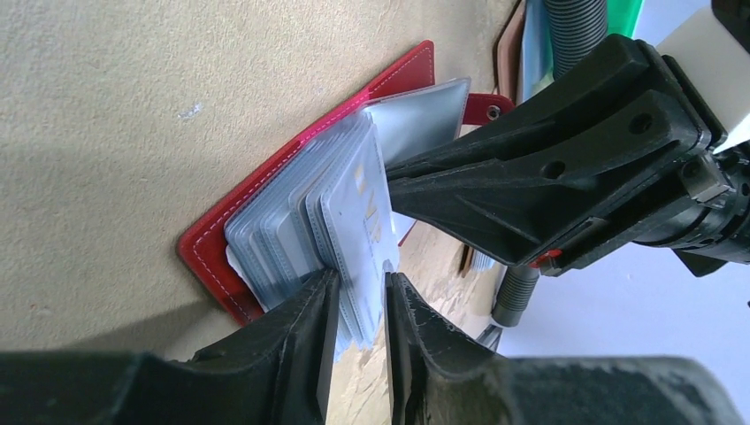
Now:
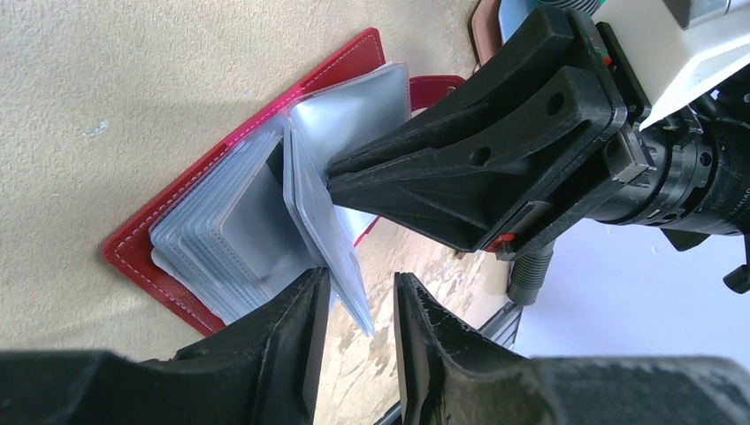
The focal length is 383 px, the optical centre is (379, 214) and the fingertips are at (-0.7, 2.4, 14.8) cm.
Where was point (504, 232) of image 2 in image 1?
[554, 247]
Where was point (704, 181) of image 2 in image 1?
[743, 210]
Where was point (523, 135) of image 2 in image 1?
[603, 152]
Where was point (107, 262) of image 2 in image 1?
[180, 259]
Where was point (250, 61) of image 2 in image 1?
[328, 59]
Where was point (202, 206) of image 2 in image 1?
[275, 203]
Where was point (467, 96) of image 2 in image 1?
[533, 114]
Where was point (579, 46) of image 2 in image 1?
[655, 74]
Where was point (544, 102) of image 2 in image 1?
[626, 121]
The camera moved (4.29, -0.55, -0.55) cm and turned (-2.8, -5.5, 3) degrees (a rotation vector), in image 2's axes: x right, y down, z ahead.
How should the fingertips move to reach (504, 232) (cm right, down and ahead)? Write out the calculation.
Match in image 1: (554, 247)
Lens distortion: small
With the camera's turn undone = (554, 247) rotated by (2.8, 5.5, -3) degrees = (601, 219)
Disparity in x = 601 - 504 = 97 px
Pixels from centre = 601 - 379 = 222 px
Depth = (focal length * move right - pixels from centre * move ahead) / disparity = (383 * 4.29 - 222 * (-0.55)) / 97 = (1643.07 - (-122.1)) / 97 = 1765.17 / 97 = 18.2 cm
Right of the camera = (x - centre x) * depth / focal length = (504 - 379) * 18.2 / 383 = 5.9 cm
Down from the camera = (y - centre y) * depth / focal length = (232 - 214) * 18.2 / 383 = 0.9 cm
From the fingertips = (right, down, depth) - fingertips = (5.9, 0.9, 18.2) - (-0.7, 2.4, 14.8) = (6.6, -1.5, 3.4) cm
Between the fingers? no
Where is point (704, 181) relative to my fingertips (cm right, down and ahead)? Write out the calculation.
Match in image 1: (743, 210)
Lens distortion: small
With the camera's turn undone = (743, 210) rotated by (2.8, 5.5, -3) degrees = (820, 168)
Disparity in x = 820 - 704 = 116 px
Pixels from centre = 820 - 379 = 441 px
Depth = (focal length * move right - pixels from centre * move ahead) / disparity = (383 * 4.29 - 441 * (-0.55)) / 116 = (1643.07 - (-242.55)) / 116 = 1885.62 / 116 = 16.3 cm
Right of the camera ≈ 14.0 cm
Down from the camera ≈ -1.4 cm
From the fingertips = (right, down, depth) - fingertips = (14.0, -1.4, 16.3) - (-0.7, 2.4, 14.8) = (14.7, -3.8, 1.5) cm
Between the fingers? no
